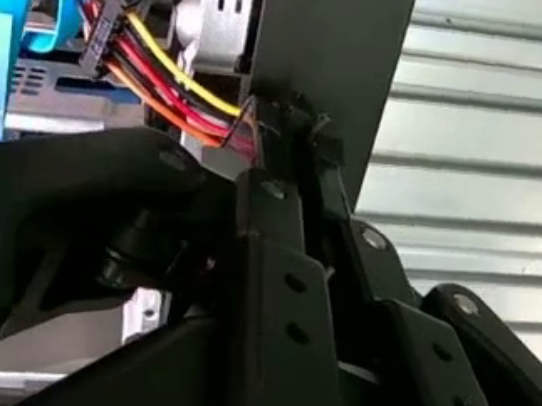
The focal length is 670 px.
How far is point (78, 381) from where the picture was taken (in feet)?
0.232

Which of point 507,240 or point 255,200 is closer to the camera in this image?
point 255,200

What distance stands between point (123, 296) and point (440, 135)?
0.301 meters

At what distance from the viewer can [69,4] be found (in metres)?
0.202

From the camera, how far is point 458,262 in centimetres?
43.0

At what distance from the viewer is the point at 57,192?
91 mm

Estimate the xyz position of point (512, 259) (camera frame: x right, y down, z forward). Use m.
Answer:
(0.154, 0.036, 0.436)

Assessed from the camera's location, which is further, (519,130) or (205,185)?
(519,130)

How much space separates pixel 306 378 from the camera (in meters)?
0.078

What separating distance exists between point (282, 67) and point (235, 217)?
0.056 m

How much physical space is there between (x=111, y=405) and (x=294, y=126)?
0.330 ft

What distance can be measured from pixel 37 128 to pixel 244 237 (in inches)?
4.08

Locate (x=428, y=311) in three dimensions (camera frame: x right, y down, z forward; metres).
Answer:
(0.029, 0.020, 0.123)

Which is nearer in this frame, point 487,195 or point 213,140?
point 213,140

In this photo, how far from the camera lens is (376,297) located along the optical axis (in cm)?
11.1

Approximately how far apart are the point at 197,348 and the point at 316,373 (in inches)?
0.61

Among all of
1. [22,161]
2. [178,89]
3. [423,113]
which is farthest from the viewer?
[423,113]

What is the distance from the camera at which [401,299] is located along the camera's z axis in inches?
4.57

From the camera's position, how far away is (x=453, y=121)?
37.7 cm

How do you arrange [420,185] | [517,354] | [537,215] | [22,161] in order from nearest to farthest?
[22,161], [517,354], [420,185], [537,215]

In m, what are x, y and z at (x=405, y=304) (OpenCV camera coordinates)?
(0.021, 0.016, 0.105)

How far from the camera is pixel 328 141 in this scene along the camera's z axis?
0.157 metres

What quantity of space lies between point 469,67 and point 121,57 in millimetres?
254
